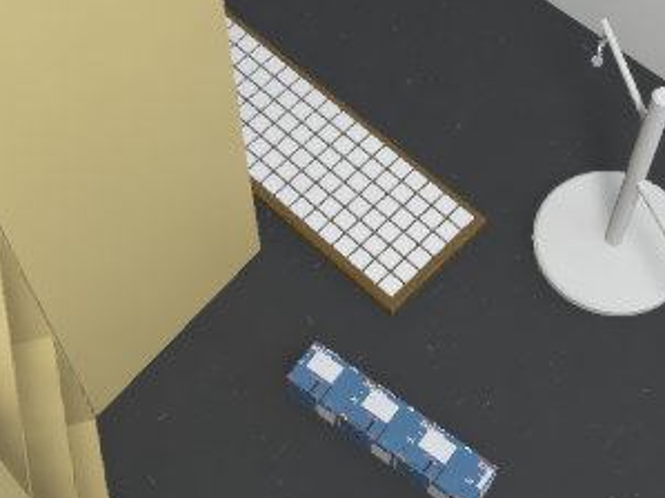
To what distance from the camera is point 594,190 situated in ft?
4.215

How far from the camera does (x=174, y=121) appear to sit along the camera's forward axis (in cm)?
98.3

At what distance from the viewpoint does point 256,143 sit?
1.312m

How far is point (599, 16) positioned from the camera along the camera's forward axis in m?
1.355

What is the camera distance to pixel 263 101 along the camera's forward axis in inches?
52.47

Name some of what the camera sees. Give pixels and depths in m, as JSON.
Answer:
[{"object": "box", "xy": [392, 430], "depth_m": 1.161}, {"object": "keyboard", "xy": [341, 178], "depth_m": 1.296}]

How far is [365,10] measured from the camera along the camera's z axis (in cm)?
139.9

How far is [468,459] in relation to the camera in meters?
1.149
